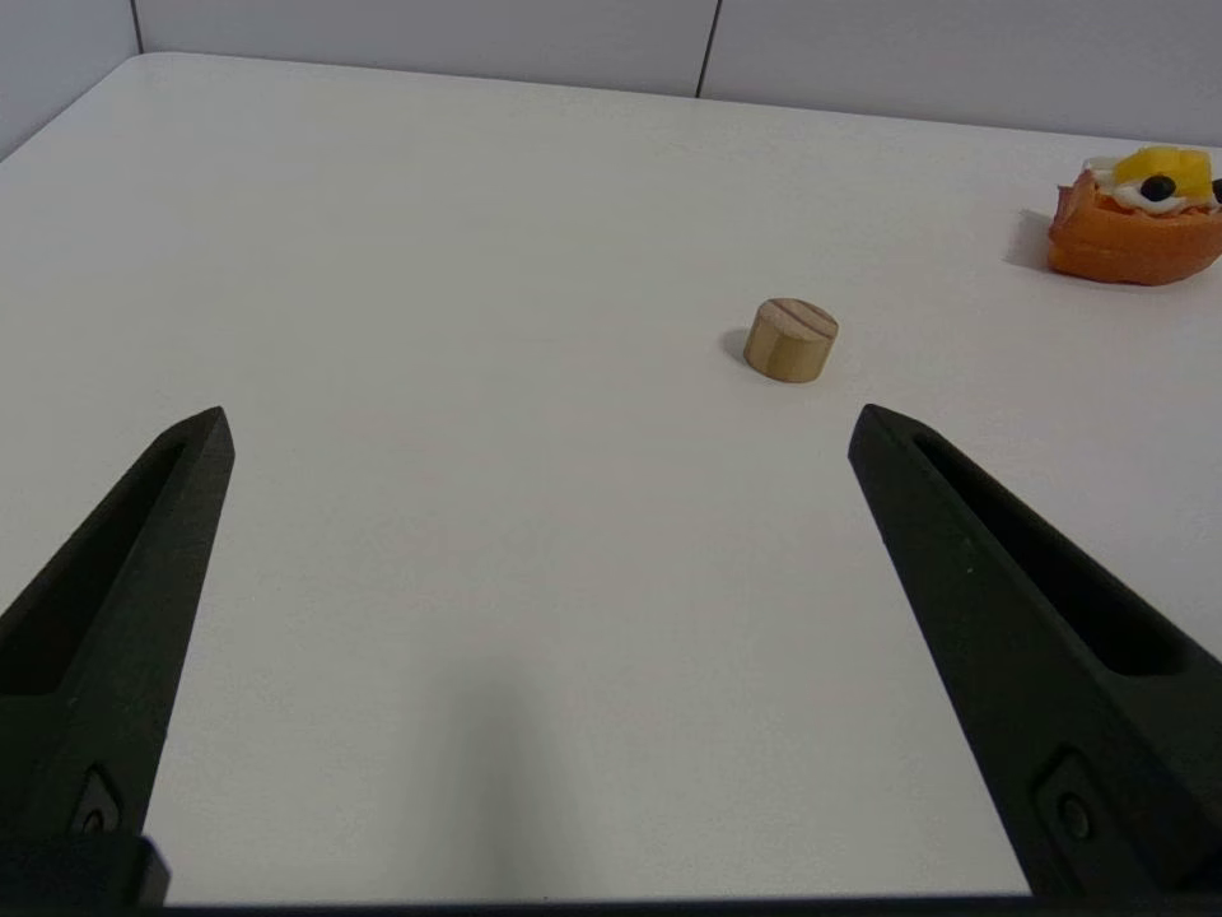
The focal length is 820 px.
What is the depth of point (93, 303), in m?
0.332
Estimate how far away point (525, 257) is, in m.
0.389
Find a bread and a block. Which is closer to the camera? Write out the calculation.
Bread: pixel (1143, 226), depth ~ 39.1 cm
Block: pixel (791, 340), depth ~ 31.7 cm
Depths: 31.7 < 39.1
Closer: block
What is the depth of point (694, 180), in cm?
47.6
